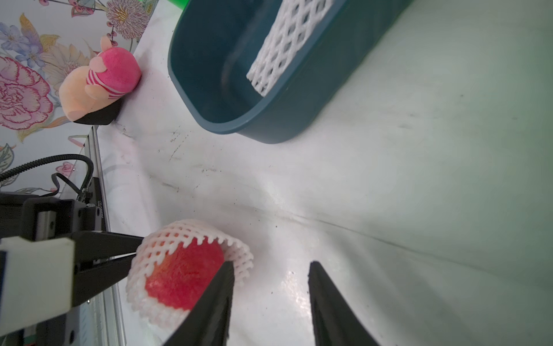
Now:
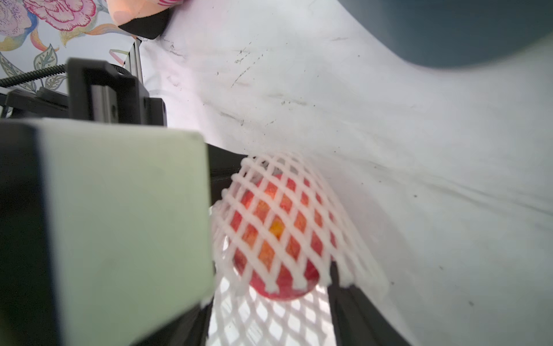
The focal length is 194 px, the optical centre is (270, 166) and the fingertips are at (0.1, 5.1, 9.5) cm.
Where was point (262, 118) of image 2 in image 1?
[190, 184]
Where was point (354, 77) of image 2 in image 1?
[240, 149]
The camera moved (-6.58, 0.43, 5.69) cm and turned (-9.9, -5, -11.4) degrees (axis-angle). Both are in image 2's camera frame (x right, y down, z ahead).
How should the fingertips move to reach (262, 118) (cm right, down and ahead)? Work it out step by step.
In image 1: (190, 184)
Lens distortion: small
With the camera's turn undone = (190, 184) rotated by (9.9, 5, 11.4) degrees = (210, 136)
Parallax in x = 210 - 262 = -52 px
Pixels from centre = 210 - 270 = -60 px
Depth = (focal length * move right - pixels from centre * move ahead) / parallax = (194 * (-6.58) - (-60) * 5.69) / (-52) = (-1276.52 - (-341.4)) / (-52) = -935.12 / (-52) = 18.0 cm
Right of the camera ≈ -0.7 cm
Down from the camera ≈ -4.1 cm
Offset = (right, down, depth) - fingertips = (-0.7, -4.1, 18.0) - (0.1, 5.1, 9.5) = (-0.8, -9.2, 8.5) cm
Between the fingers? no
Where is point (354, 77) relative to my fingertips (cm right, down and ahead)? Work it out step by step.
In image 1: (240, 149)
Lens distortion: small
With the camera's turn undone = (240, 149) rotated by (9.9, 5, 11.4) degrees = (264, 111)
Parallax in x = 264 - 354 = -90 px
Pixels from centre = 264 - 270 = -6 px
Depth = (focal length * move right - pixels from centre * move ahead) / parallax = (194 * (-6.58) - (-6) * 5.69) / (-90) = (-1276.52 - (-34.14)) / (-90) = -1242.38 / (-90) = 13.8 cm
Right of the camera ≈ 6.1 cm
Down from the camera ≈ -5.9 cm
Offset = (right, down, depth) - fingertips = (6.1, -5.9, 13.8) - (0.1, 5.1, 9.5) = (6.0, -11.0, 4.3) cm
Between the fingers? no
